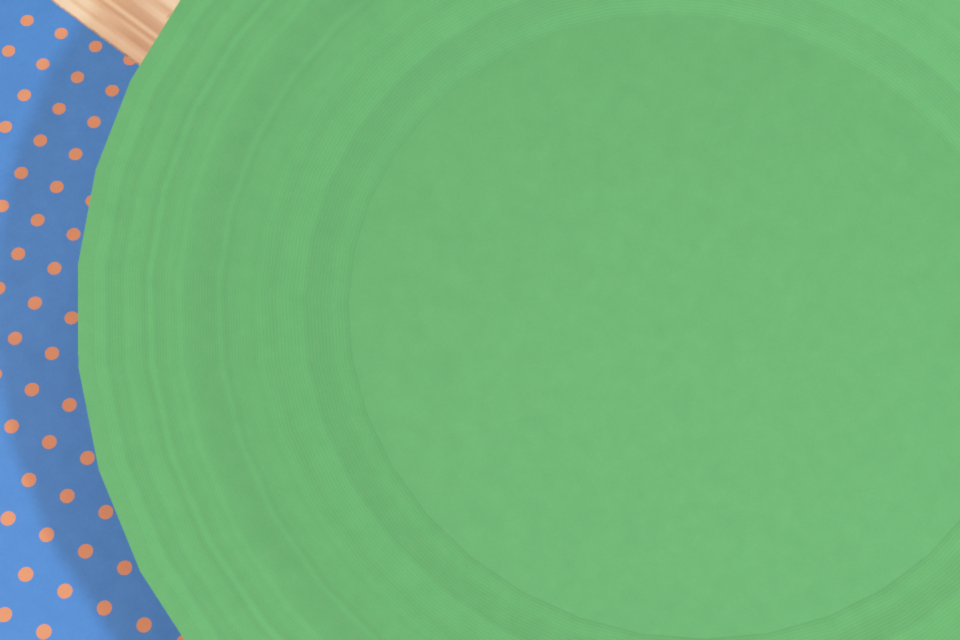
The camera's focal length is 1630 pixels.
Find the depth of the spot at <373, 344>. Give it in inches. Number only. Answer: 12.7
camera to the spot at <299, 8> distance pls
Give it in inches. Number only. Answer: 13.3
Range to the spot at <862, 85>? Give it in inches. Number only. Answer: 13.6
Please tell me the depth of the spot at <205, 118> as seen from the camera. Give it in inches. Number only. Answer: 12.8
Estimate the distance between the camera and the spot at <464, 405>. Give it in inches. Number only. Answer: 12.5
